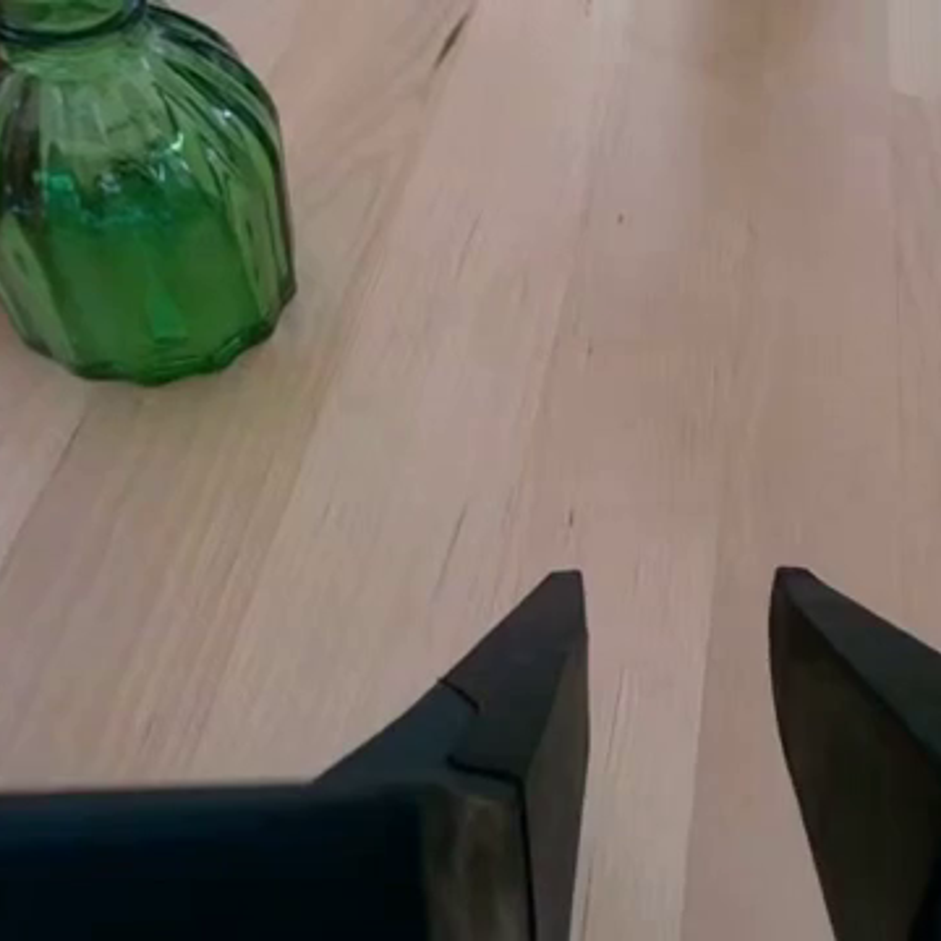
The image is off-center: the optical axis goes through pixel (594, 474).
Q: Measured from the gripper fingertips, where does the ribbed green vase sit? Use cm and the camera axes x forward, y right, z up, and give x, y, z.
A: (4.3, -9.7, 6.9)
